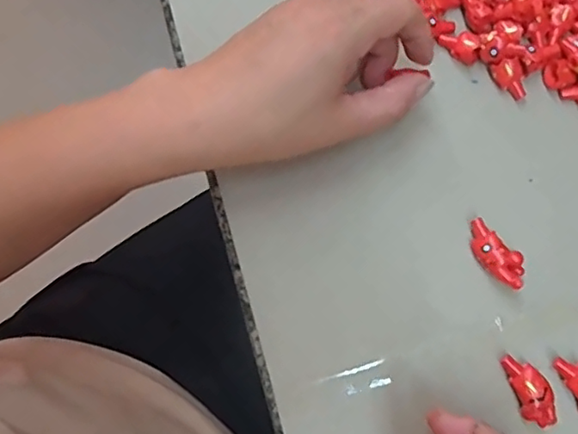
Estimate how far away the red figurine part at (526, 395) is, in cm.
30.4
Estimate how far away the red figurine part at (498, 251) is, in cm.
32.0
